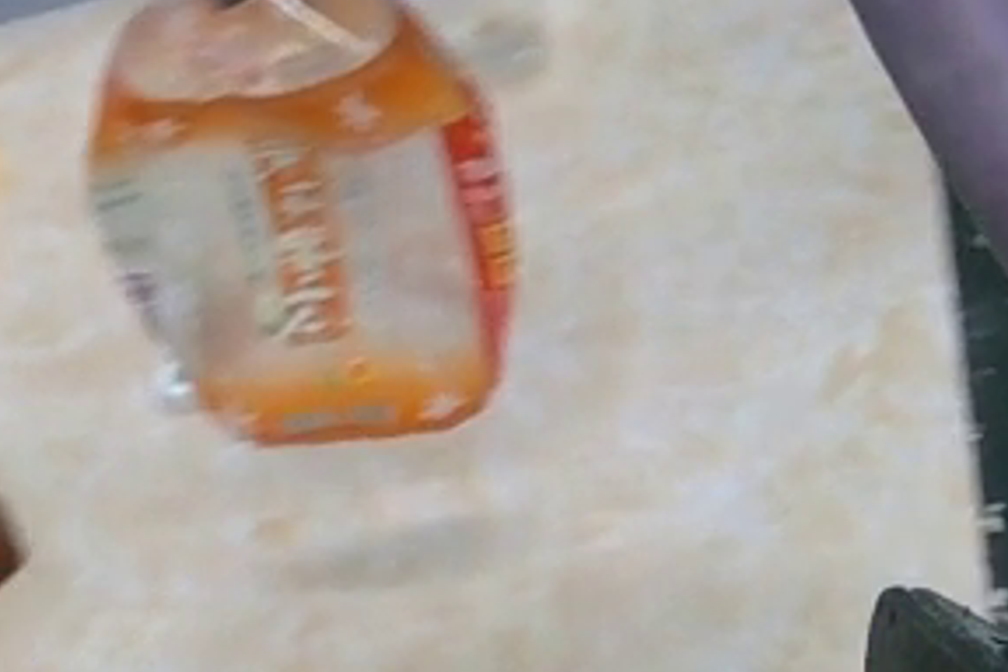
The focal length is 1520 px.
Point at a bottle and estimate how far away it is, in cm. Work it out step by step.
Position in the image: (299, 190)
Opposite edges: (92, 154), (495, 154)
Span in the image = 495 − 92 = 403 px
Actual span ≈ 11.6 cm
Depth = focal length × actual span / span in the image = 1520 × 11.6 / 403 = 43.8 cm
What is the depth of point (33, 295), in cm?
78.9
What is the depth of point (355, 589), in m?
0.597
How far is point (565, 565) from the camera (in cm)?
57.0
